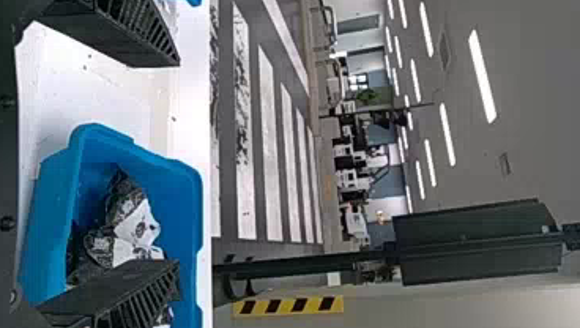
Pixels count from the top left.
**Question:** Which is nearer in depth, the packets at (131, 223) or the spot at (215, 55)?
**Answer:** The packets at (131, 223).

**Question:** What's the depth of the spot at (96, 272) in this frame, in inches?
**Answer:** 14.5 in.

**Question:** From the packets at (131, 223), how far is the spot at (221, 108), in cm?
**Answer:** 240.2 cm.

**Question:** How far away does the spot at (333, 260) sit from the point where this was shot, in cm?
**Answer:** 165.7 cm.

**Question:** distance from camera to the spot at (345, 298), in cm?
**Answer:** 229.7 cm.

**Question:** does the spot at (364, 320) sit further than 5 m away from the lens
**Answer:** Nope.

